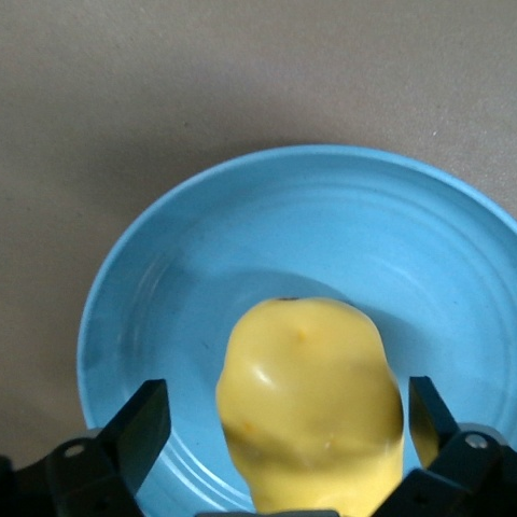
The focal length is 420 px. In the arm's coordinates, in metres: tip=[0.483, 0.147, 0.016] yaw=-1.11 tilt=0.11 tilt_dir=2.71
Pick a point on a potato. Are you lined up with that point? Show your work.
Potato: pixel (309, 415)
Going straight down, the gripper lands at: (289, 411)
Error right in the image ≈ 0.011 m
Error up in the image ≈ 0.017 m
Image right, in the arm's axes = (cos(yaw), sin(yaw)) = (cos(-1.11), sin(-1.11)) = (0.445, -0.896)
Image up, in the arm's axes = (-sin(yaw), cos(yaw)) = (0.896, 0.445)
Move = error right × image right + error up × image up = 0.011 × (0.445, -0.896) + 0.017 × (0.896, 0.445) = (0.020, -0.002) m
New position = tip + move = (0.483, 0.147) + (0.020, -0.002) = (0.503, 0.145) m
Length of the move = √(0.020² + (-0.002)²) = 0.02010 m
Lined up (within 0.02 m)? 0.02010 ≥ 0.02, so no
